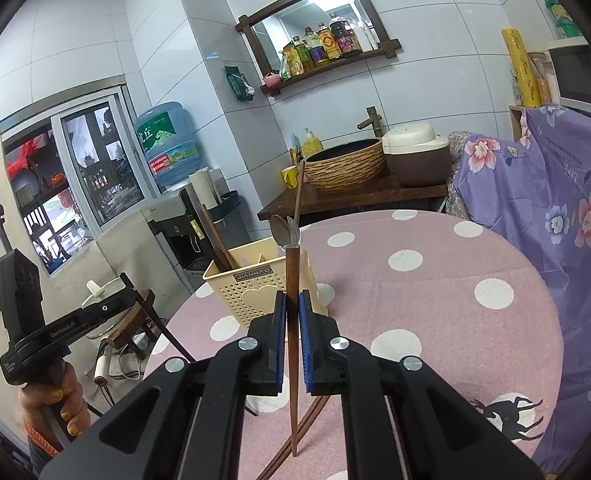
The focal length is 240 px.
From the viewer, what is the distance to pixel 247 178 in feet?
3.456

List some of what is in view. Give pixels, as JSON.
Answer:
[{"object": "brown wooden chopstick", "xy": [292, 355]}]

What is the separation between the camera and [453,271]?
1.131ft

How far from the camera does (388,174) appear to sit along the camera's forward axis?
89.8cm

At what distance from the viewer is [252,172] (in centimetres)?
105.7

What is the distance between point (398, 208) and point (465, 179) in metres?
0.272

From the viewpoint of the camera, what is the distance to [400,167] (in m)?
0.682

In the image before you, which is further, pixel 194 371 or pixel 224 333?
pixel 224 333

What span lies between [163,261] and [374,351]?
1.164 m

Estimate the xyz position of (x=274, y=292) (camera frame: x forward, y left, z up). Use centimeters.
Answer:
(30.9, 2.7, -6.9)

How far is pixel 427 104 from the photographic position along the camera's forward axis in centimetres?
86.8

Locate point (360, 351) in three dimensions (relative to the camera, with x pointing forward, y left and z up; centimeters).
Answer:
(7.2, -2.2, -3.8)

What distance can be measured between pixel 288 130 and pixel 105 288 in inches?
48.35

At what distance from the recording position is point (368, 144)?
1016 mm

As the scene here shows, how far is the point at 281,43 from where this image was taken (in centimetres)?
96.7

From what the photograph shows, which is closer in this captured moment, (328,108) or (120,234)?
(120,234)

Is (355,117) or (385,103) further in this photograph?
(355,117)

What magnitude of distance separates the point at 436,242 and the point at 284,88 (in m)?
1.140
